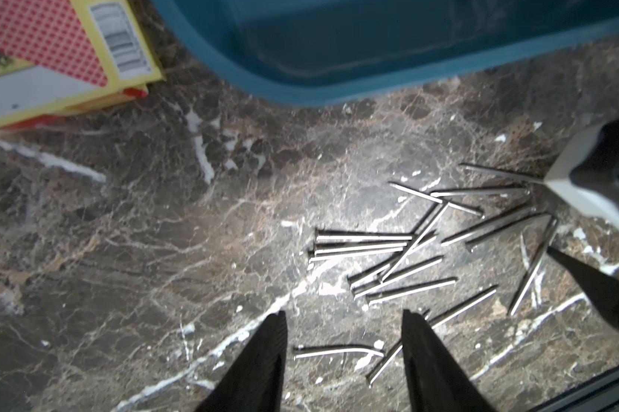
My fingers reach the bent nail seen at (339, 350) once I move 5 mm left, 104 mm down and 54 mm forward.
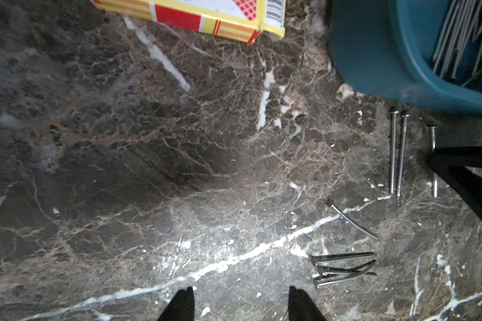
My fingers reach the storage box seen at (369, 48) once I move 72 mm right, 97 mm up and 75 mm forward.
